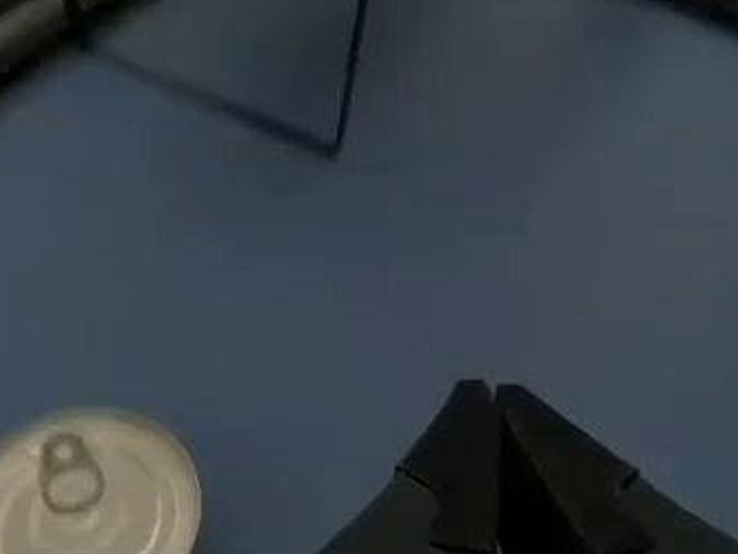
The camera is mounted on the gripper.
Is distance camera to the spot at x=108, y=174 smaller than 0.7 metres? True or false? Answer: True
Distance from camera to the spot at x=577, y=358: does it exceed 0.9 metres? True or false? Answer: False
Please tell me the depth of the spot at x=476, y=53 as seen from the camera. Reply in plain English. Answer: Estimated at 0.598 metres.
